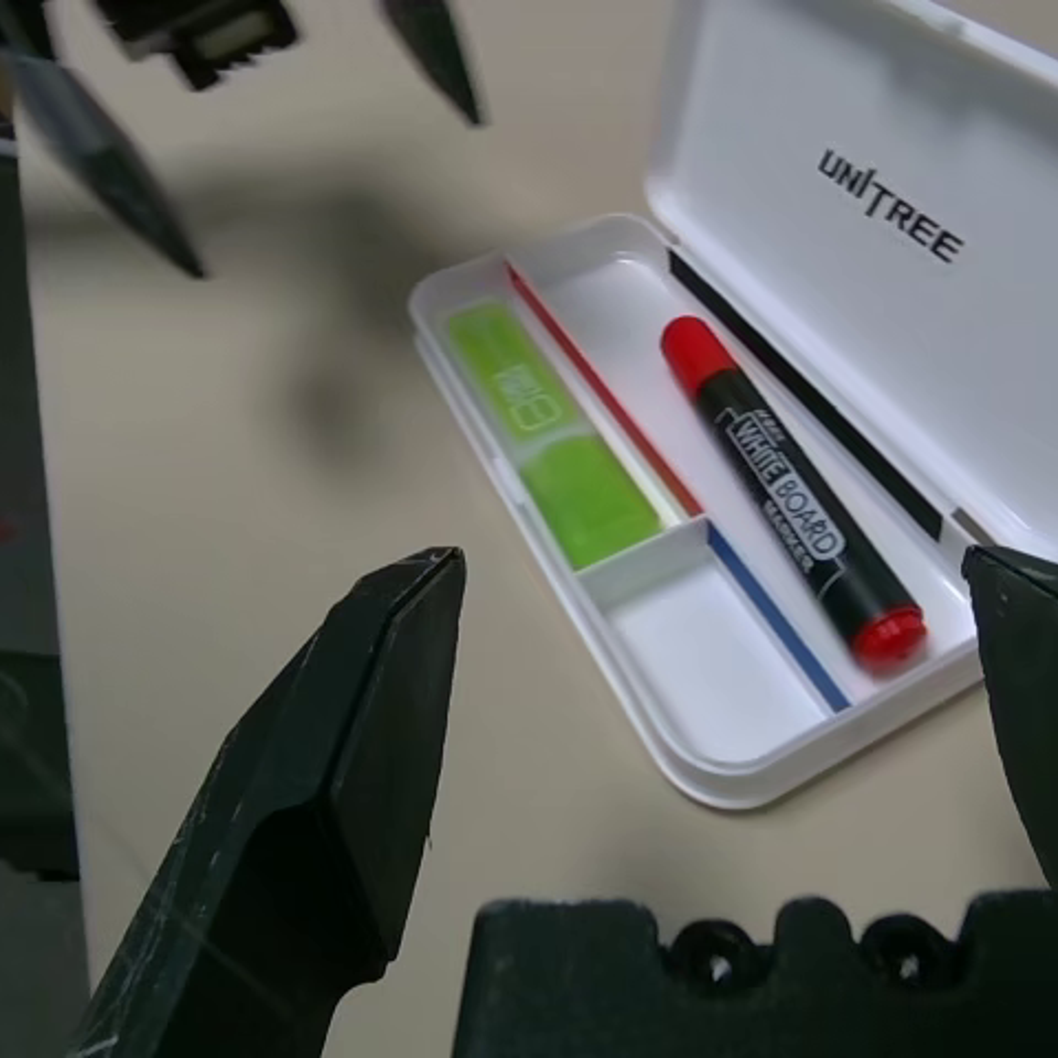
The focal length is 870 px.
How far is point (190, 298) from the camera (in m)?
0.299
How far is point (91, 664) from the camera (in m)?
0.205
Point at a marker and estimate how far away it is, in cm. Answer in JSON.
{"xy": [854, 585], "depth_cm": 18.8}
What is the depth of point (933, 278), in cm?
20.3
